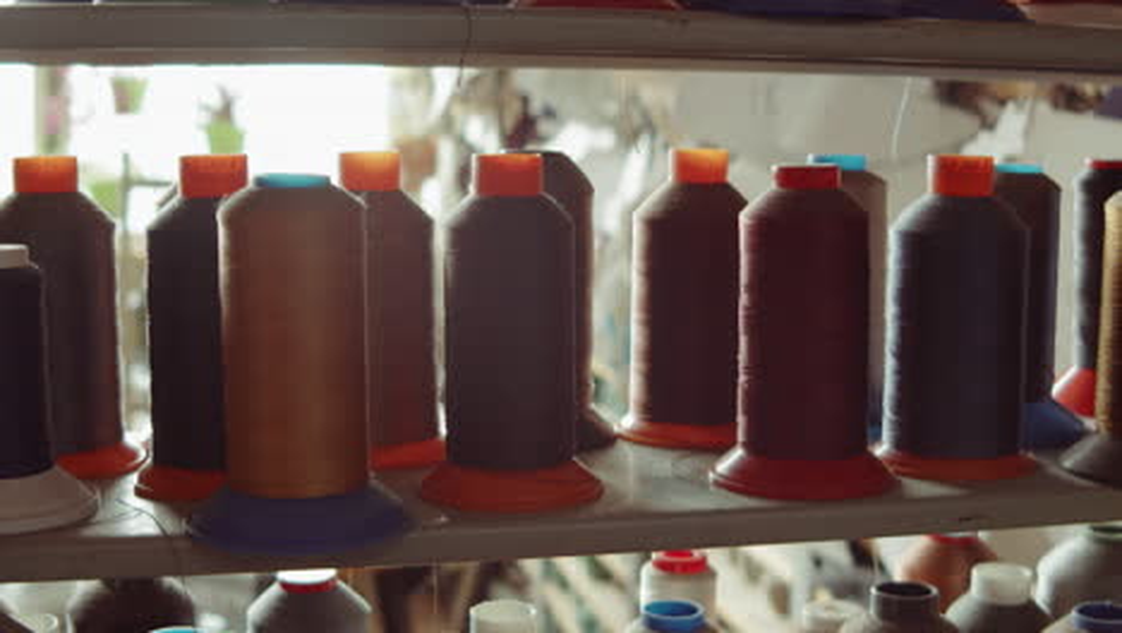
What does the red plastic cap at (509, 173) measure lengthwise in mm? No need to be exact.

34

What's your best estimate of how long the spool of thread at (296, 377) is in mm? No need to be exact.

188

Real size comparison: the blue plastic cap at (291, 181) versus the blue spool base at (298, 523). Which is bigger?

blue spool base

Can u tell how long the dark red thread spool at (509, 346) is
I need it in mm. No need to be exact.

187

